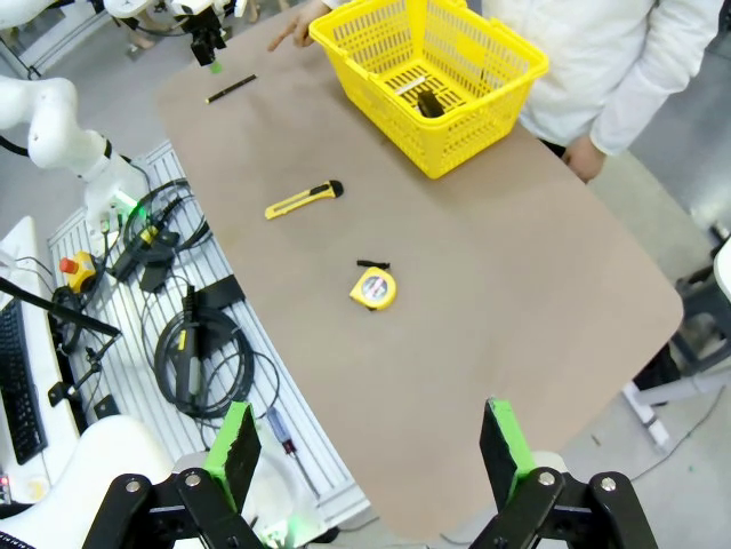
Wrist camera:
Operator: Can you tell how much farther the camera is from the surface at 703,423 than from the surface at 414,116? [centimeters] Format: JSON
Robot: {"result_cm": 71.9}
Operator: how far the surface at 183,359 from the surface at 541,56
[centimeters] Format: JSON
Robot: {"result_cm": 82.6}
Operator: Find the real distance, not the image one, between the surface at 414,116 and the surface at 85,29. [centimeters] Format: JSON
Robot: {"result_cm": 451.1}
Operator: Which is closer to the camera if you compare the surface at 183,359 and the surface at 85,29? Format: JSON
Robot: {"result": "surface at 183,359"}
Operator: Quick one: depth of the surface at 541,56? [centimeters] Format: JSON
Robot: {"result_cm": 53.0}
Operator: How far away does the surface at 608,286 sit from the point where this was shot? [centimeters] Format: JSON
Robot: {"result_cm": 58.7}
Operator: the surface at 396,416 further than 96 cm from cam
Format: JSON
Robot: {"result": false}
